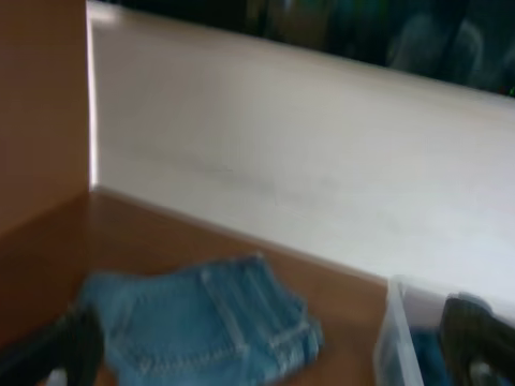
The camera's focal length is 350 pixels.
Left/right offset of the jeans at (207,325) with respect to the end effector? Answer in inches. left by 3.5
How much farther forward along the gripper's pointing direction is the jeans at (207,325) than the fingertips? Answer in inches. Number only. 10.2
